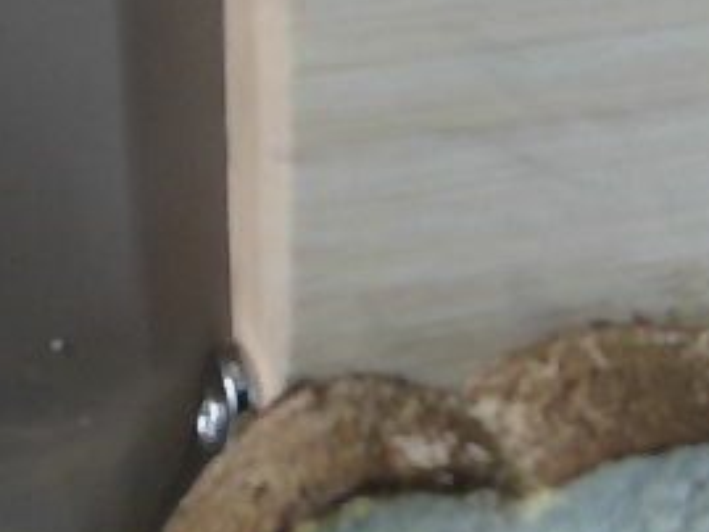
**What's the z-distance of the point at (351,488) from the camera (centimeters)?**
12.6cm

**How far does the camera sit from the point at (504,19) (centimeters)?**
12.3cm

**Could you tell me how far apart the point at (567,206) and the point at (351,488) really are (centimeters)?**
3.8cm

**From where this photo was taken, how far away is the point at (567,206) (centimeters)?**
13.5cm

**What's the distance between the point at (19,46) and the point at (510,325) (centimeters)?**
6.2cm

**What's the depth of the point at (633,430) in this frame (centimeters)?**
13.5cm

